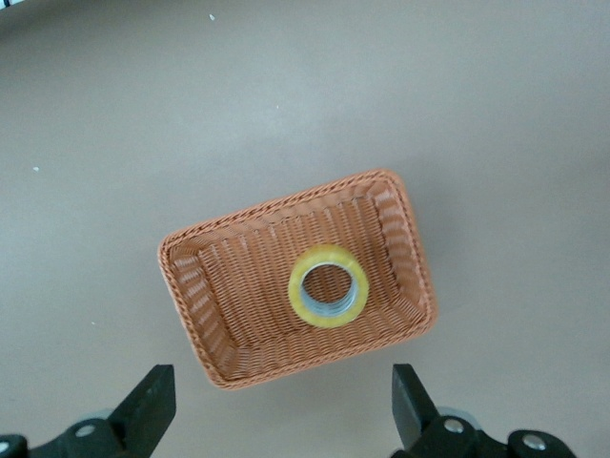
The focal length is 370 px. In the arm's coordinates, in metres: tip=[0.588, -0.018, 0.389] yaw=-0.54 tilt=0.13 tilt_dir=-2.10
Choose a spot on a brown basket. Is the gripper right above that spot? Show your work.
Brown basket: at (227, 264)
Where the gripper would land: (300, 219)
Error right in the picture ≈ -0.112 m
Error up in the picture ≈ -0.066 m
Picture right, in the arm's axes = (cos(yaw), sin(yaw)) = (cos(-0.54), sin(-0.54)) = (0.858, -0.514)
Picture up, in the arm's axes = (-sin(yaw), cos(yaw)) = (0.514, 0.858)
Move = error right × picture right + error up × picture up = -0.112 × (0.858, -0.514) + (-0.066) × (0.514, 0.858) = (-0.130, 0.001) m
New position = tip + move = (0.588, -0.018) + (-0.130, 0.001) = (0.458, -0.017) m
Length of the move = √((-0.130)² + 0.001²) = 0.130 m
Lined up (within 0.02 m)? 0.130 ≥ 0.02, so no
